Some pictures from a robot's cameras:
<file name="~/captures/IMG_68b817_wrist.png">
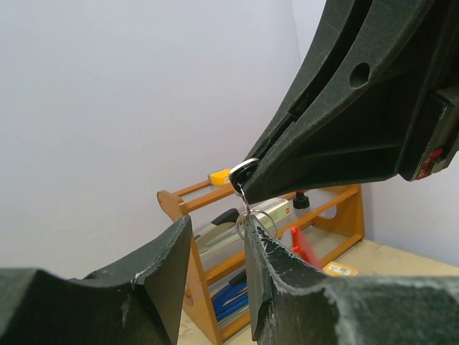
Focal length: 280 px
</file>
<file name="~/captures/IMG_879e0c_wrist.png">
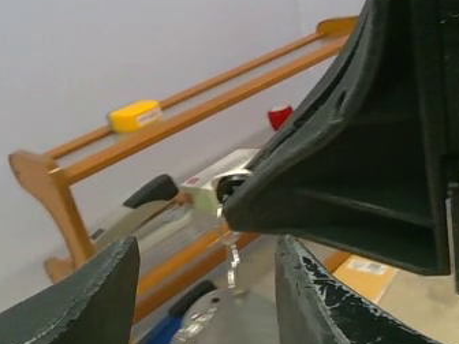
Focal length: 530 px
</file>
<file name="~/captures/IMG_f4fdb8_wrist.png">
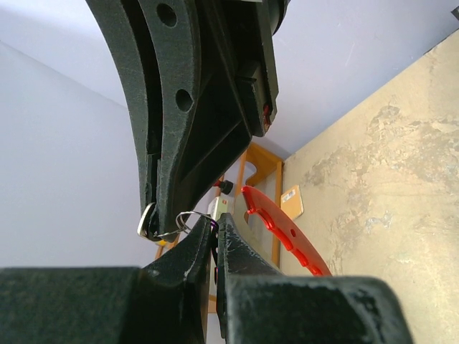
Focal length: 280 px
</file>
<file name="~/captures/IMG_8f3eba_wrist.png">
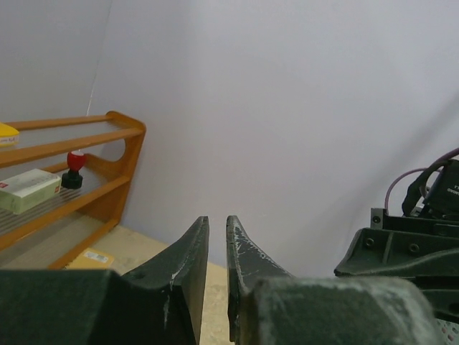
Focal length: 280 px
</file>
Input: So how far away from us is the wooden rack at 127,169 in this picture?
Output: 73cm
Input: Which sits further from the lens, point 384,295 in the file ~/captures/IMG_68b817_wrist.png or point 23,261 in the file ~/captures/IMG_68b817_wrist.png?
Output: point 23,261 in the file ~/captures/IMG_68b817_wrist.png
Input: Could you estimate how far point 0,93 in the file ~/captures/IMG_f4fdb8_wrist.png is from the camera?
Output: 74cm
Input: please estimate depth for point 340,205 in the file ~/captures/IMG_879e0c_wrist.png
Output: 18cm
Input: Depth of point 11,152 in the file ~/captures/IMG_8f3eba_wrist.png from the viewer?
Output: 35cm
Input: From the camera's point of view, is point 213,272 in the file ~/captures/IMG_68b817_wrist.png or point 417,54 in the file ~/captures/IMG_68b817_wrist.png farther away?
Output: point 213,272 in the file ~/captures/IMG_68b817_wrist.png
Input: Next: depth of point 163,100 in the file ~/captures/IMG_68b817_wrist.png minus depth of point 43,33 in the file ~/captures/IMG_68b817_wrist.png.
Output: 13cm
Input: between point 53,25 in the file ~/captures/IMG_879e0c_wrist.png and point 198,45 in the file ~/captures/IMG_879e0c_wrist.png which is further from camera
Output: point 198,45 in the file ~/captures/IMG_879e0c_wrist.png
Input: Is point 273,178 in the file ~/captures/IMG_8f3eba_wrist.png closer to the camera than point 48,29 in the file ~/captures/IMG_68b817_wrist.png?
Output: no
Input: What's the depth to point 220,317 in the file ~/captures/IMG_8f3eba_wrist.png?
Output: 62cm
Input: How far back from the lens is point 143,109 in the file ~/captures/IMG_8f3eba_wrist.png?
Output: 76cm
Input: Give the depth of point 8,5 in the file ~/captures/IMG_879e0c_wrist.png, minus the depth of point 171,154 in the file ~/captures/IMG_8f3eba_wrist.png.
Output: -19cm
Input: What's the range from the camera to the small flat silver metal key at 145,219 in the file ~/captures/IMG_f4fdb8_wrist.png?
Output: 15cm
